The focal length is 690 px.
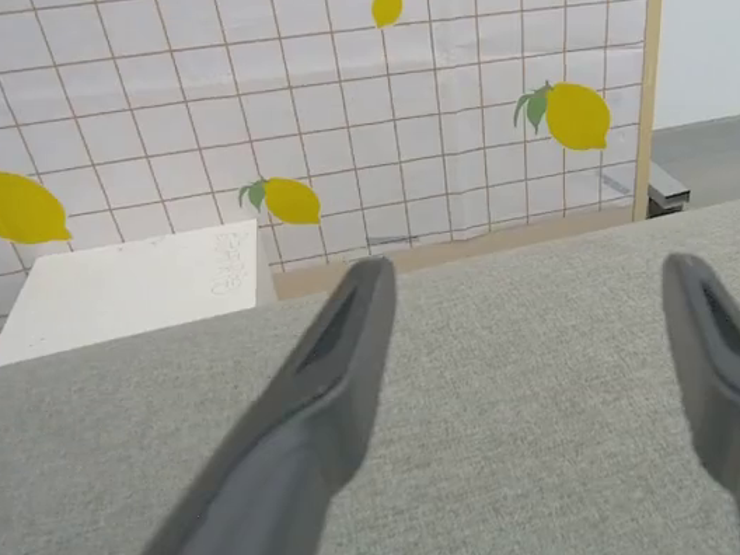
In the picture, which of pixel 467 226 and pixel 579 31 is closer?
pixel 579 31

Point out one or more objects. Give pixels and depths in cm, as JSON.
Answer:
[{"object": "white block", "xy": [128, 289], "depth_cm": 70.7}, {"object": "lemon-patterned panel", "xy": [100, 3], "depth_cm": 64.0}]

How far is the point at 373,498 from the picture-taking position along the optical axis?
182 mm

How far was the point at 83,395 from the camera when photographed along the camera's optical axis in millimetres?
245

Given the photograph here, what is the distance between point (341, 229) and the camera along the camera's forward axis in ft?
2.636

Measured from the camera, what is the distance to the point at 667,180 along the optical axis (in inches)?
34.09

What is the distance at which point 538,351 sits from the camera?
21.9 cm

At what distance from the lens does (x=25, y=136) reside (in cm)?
70.0

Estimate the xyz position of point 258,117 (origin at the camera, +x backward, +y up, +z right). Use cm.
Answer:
(-71.6, 16.5, -11.0)

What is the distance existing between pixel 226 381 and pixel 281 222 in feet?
1.839

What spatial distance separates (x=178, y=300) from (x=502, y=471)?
53.5cm

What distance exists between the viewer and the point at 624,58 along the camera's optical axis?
2.392 feet

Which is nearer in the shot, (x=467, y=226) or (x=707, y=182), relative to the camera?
(x=467, y=226)

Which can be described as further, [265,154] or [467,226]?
[467,226]

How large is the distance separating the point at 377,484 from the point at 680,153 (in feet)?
3.401

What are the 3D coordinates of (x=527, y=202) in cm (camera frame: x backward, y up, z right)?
(-81.6, 9.4, 19.3)

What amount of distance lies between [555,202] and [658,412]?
0.666 meters

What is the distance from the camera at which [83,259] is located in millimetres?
762
